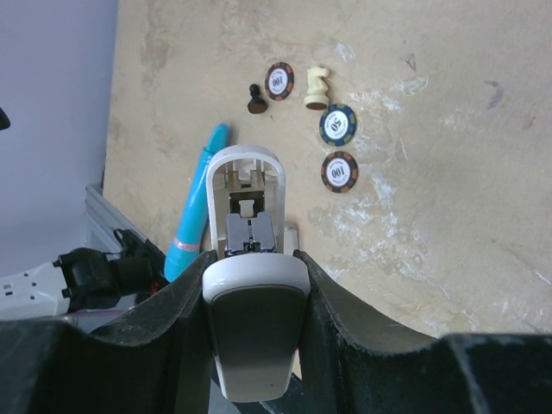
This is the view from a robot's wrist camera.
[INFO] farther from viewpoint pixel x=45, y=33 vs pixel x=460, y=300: Pixel x=45, y=33
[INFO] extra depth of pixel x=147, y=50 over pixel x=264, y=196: 44.2 centimetres
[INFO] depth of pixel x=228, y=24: 45.2 centimetres
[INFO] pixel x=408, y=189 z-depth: 32.1 centimetres
